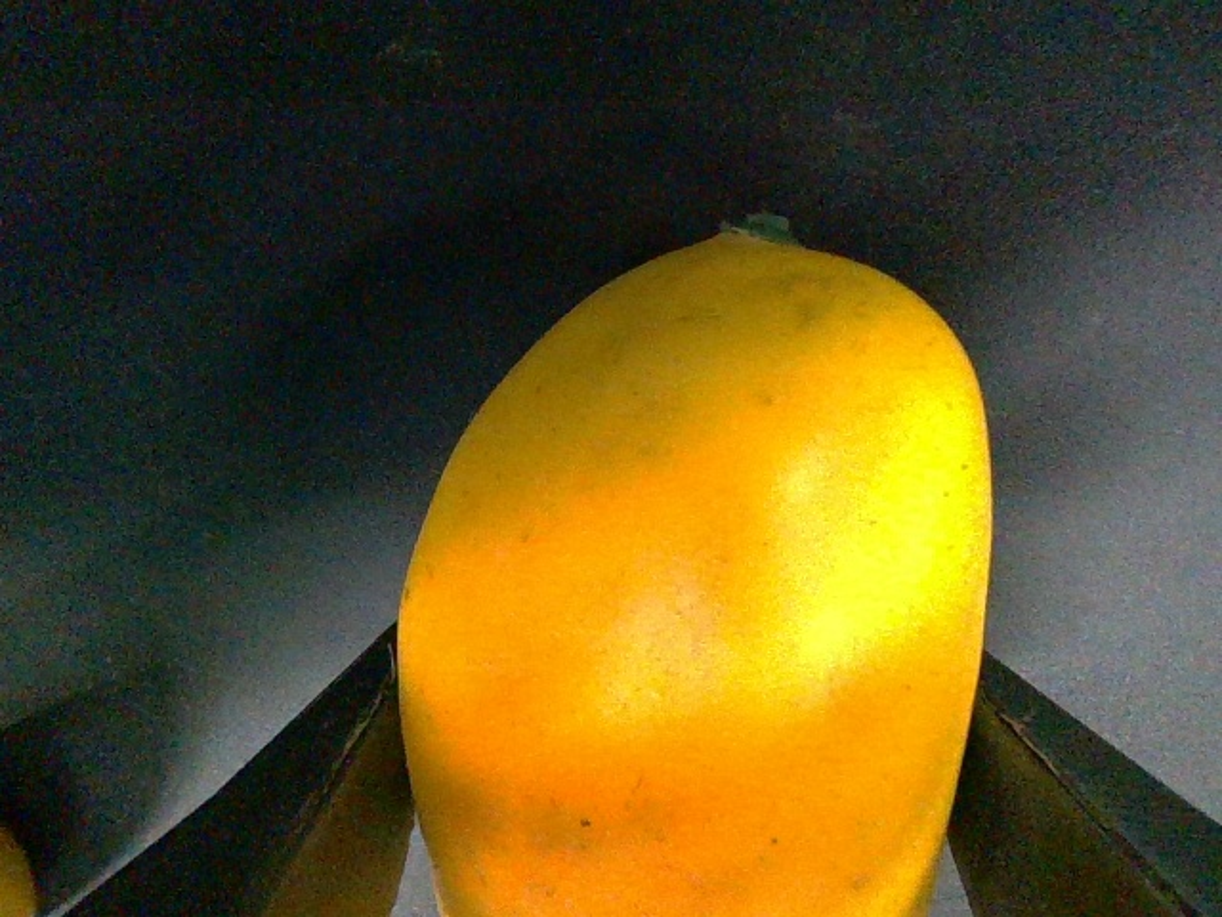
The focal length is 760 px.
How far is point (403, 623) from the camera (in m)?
0.078
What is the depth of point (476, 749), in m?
0.069
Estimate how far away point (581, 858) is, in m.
0.067
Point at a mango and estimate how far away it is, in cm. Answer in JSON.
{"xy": [697, 593], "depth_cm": 6.4}
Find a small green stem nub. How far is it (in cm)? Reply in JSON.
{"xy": [764, 230], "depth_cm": 9.1}
